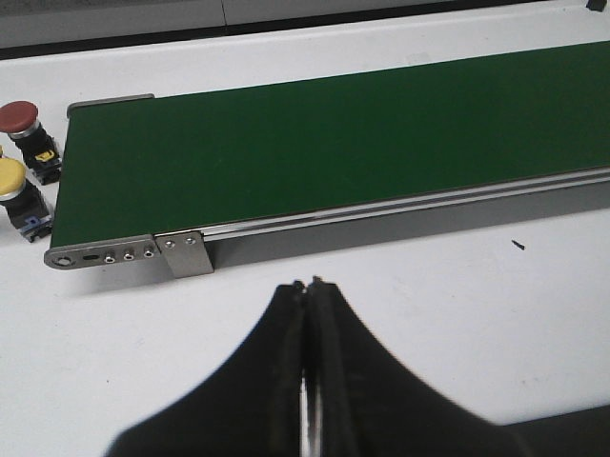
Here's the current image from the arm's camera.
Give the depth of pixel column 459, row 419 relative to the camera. Around 5.9 cm.
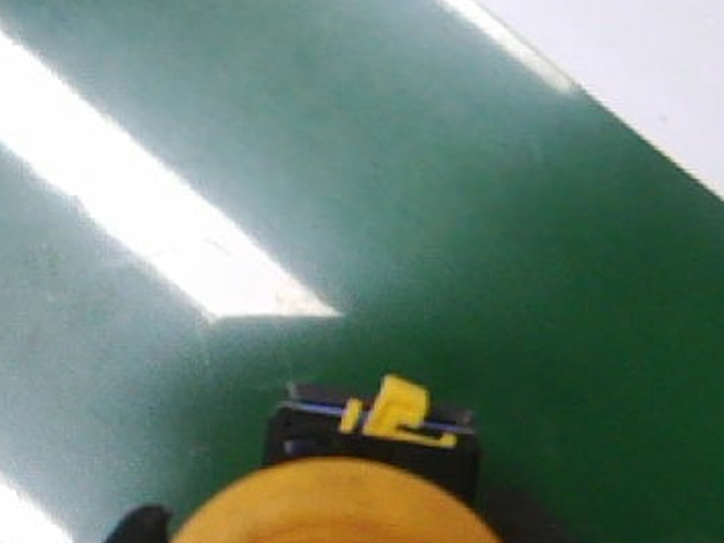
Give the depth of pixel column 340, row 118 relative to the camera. Around 21.7 cm.
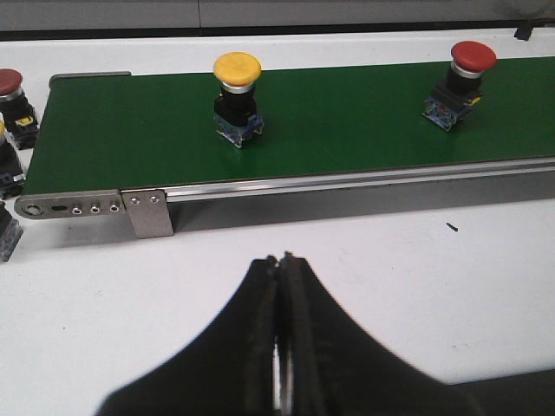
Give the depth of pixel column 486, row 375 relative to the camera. Around 34.9 cm.
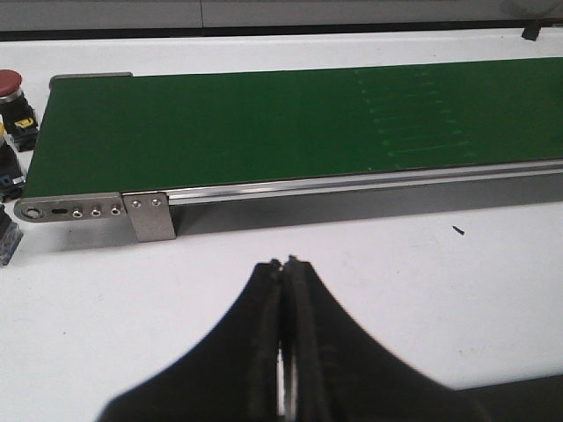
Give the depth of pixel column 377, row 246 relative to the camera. Around 42.2 cm.
